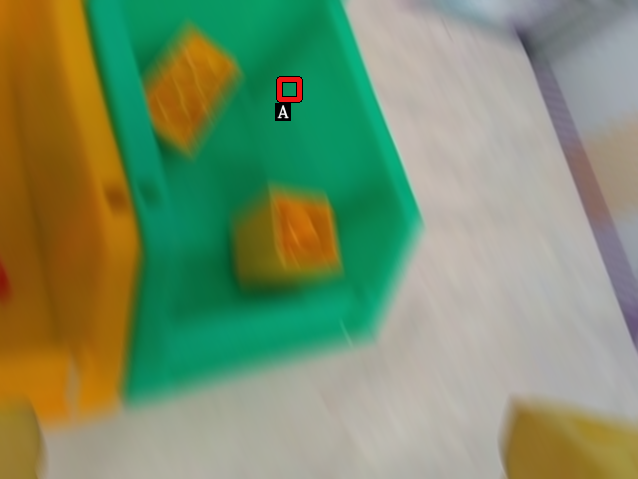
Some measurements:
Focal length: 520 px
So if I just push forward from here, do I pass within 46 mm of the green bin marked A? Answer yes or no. yes
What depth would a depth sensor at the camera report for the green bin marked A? roughly 262 mm
